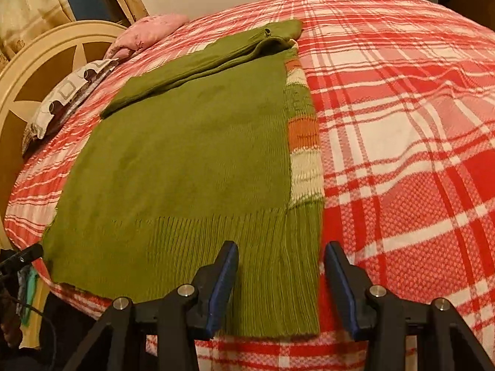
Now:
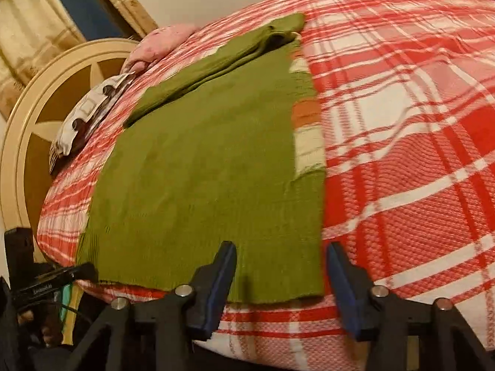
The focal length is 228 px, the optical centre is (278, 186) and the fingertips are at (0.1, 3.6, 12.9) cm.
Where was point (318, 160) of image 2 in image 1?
[317, 189]
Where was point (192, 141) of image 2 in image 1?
[175, 145]
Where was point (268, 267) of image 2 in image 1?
[257, 299]
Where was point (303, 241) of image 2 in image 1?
[298, 277]
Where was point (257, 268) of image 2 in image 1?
[245, 299]
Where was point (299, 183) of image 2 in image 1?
[295, 212]
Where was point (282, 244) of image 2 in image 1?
[274, 276]
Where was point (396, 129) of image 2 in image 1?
[400, 164]
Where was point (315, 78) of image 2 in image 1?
[313, 94]
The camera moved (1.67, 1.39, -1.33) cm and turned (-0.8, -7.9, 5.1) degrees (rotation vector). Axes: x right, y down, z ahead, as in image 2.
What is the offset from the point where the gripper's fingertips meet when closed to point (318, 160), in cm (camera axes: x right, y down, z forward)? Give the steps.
In image 1: (317, 189)
Lens distortion: small
With the camera's turn undone = (317, 189) rotated by (0.8, 7.9, -5.1) degrees = (350, 181)
Parallax in x = 350 - 318 = 32 px
Pixels from centre = 350 - 278 = 72 px
Depth = (focal length * move right - pixels from centre * move ahead) / parallax = (228 * 1.67 - 72 * (-1.33)) / 32 = (380.76 - (-95.76)) / 32 = 476.52 / 32 = 14.9 cm
Right of the camera = (x - centre x) * depth / focal length = (318 - 278) * 14.9 / 228 = 2.6 cm
Down from the camera = (y - centre y) * depth / focal length = (160 - 186) * 14.9 / 228 = -1.7 cm
From the fingertips = (right, down, depth) - fingertips = (2.6, -1.7, 14.9) - (0.1, 3.6, 12.9) = (2.5, -5.3, 2.0) cm
If I closed now, would that point be between the fingertips? no
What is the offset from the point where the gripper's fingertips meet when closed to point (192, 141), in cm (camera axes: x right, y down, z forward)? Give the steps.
In image 1: (175, 145)
Lens distortion: too large to triangulate
Depth by eye ≈ 23.7 cm
Right of the camera ≈ -9.5 cm
Down from the camera ≈ -5.0 cm
From the fingertips = (right, down, depth) - fingertips = (-9.5, -5.0, 23.7) - (0.1, 3.6, 12.9) = (-9.6, -8.6, 10.8) cm
If I closed now, would that point be between the fingertips? no
